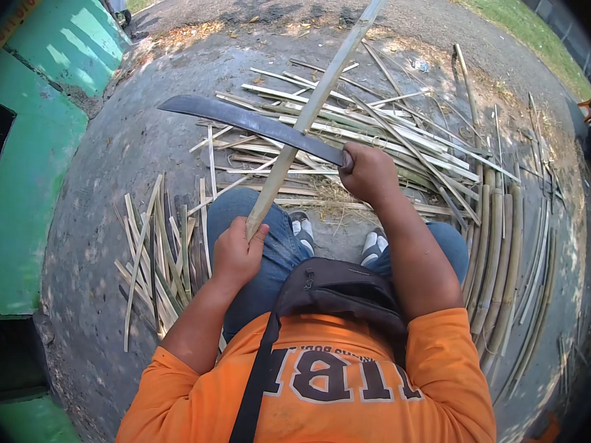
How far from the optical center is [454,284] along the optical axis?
27.8 centimetres

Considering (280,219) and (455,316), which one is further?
(280,219)

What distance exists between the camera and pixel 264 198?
35.7cm

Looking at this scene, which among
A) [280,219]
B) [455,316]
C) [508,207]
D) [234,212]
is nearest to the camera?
[455,316]

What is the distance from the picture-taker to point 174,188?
83.7 centimetres

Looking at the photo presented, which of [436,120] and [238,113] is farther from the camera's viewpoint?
[436,120]

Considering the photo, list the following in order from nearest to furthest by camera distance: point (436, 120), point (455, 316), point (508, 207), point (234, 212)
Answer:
point (455, 316) → point (234, 212) → point (508, 207) → point (436, 120)

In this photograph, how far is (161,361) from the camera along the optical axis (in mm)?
257

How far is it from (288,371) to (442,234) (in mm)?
350

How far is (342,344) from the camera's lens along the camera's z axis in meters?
0.288

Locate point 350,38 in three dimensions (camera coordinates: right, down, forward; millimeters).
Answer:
(99, -320, 293)

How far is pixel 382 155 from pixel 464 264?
268 mm

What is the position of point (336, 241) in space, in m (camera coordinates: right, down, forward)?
(0.145, 0.071, 0.792)

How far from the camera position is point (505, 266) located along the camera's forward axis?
62.6cm

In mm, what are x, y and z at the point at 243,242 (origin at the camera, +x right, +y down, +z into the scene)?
(-82, 34, 355)

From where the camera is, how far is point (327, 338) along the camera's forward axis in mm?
294

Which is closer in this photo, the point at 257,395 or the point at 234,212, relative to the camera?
the point at 257,395

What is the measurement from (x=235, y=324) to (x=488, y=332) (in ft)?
3.184

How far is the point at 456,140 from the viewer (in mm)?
815

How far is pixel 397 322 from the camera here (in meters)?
0.292

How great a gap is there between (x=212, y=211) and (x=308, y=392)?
349 mm

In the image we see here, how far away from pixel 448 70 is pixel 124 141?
1.920m

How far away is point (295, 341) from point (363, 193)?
0.251m
